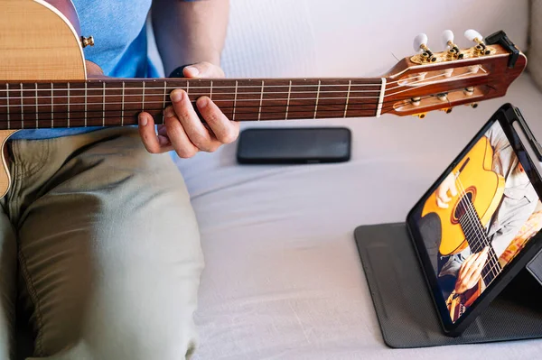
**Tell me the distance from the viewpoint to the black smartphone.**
140.5 centimeters

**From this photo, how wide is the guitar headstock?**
8.3 centimeters

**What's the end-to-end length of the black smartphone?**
16.1 centimeters

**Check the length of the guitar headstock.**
15.9 centimeters

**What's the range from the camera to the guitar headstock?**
110.5 centimeters

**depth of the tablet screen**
114.5 centimeters

